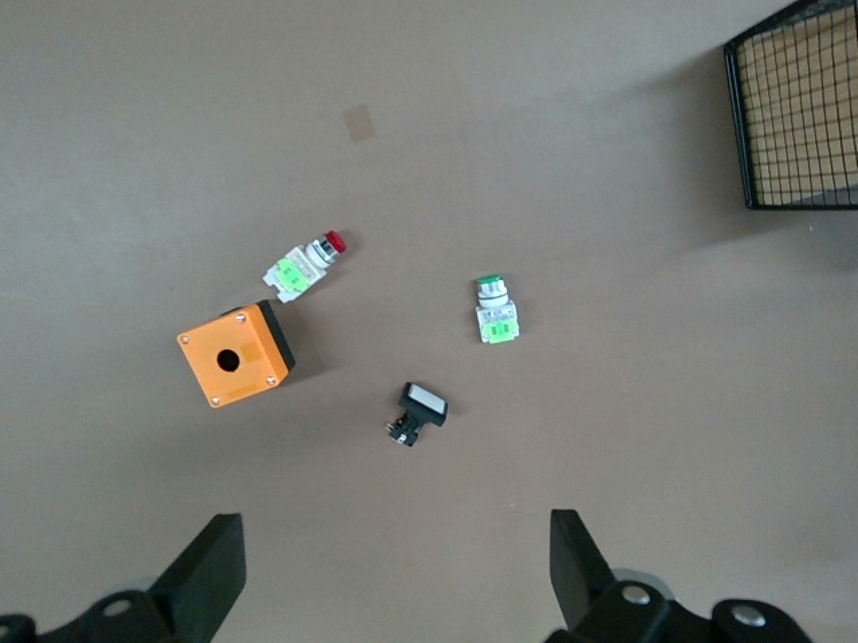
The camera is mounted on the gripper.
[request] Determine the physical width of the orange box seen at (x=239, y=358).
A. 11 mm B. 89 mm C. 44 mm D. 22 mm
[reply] B
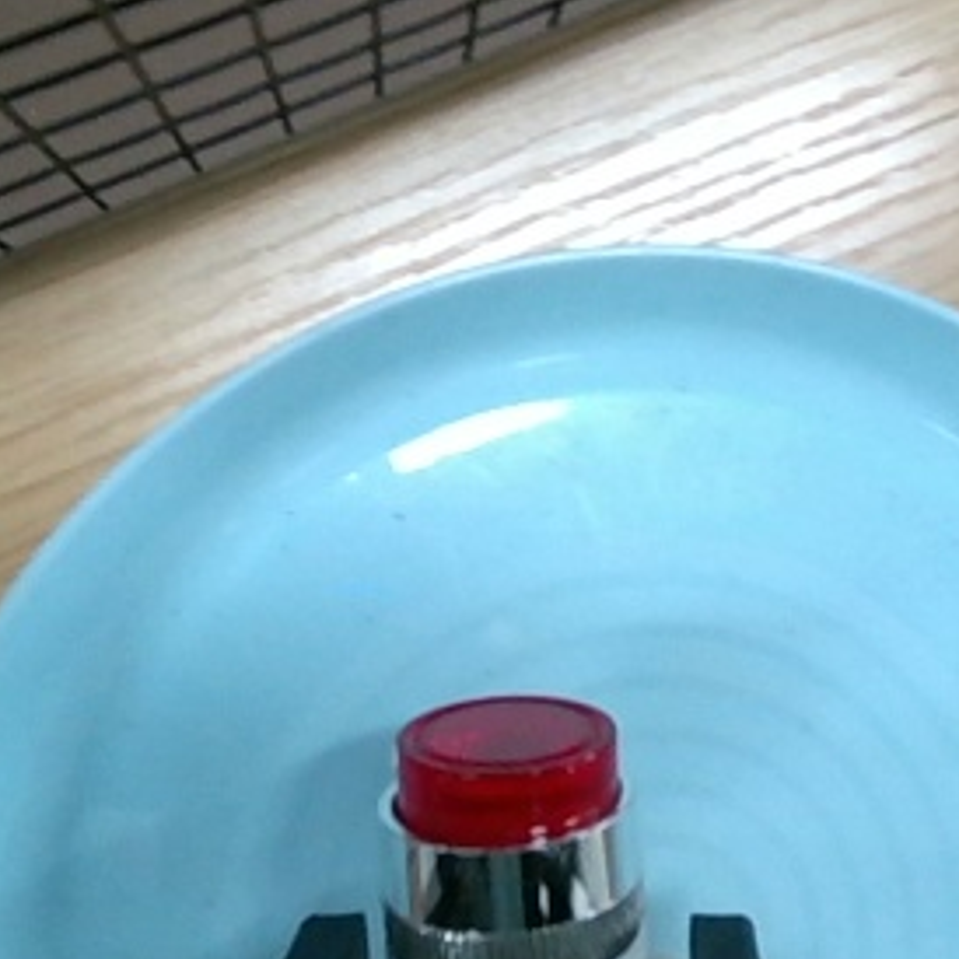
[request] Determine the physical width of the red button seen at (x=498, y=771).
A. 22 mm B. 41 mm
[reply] A
